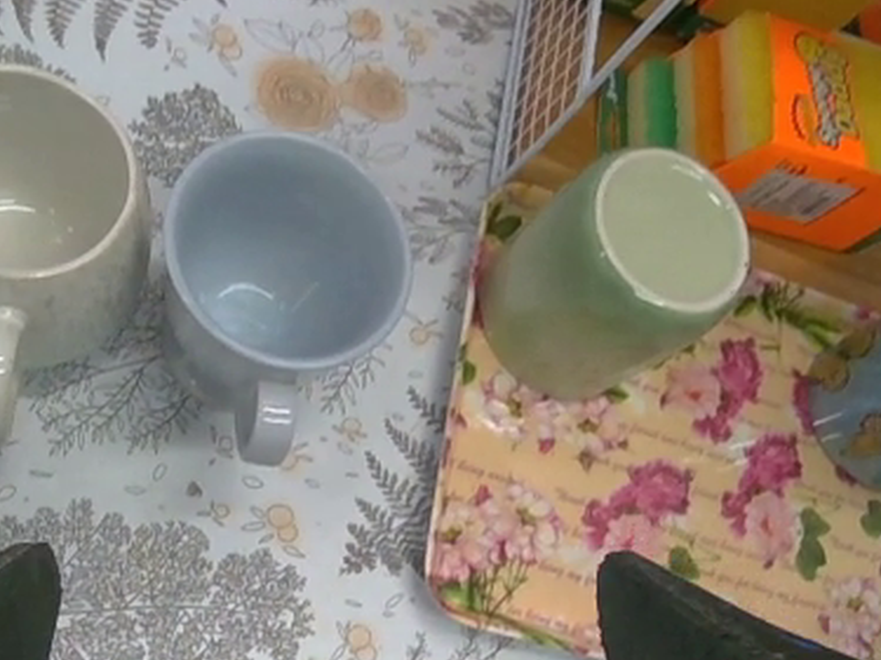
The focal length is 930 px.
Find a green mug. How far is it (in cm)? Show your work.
Location: (630, 264)
Edge pixels: (505, 368), (722, 187)
Span in the image = √((722 − 505)² + (368 − 187)²) = 283 px
Actual span ≈ 11.5 cm
Depth = focal length × actual span / span in the image = 930 × 11.5 / 283 = 37.8 cm
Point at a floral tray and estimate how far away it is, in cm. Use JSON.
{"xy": [694, 468], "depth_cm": 44.5}
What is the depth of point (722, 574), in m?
0.437
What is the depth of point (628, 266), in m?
0.350
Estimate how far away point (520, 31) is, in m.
0.476
